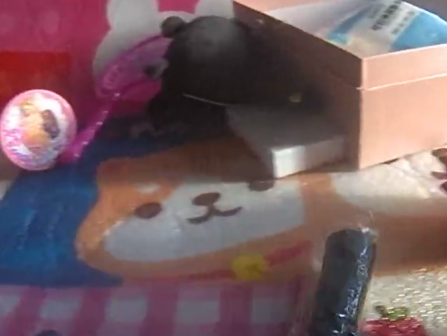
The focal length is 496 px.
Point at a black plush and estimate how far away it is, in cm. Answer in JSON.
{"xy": [214, 60], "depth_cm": 31.4}
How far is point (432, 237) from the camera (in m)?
0.221
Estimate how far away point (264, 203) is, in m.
0.262
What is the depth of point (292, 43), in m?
0.300
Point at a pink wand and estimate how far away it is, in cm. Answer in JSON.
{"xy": [128, 80], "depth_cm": 40.3}
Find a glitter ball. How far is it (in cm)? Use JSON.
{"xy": [36, 126], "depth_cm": 31.6}
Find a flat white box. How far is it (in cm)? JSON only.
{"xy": [292, 140], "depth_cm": 27.8}
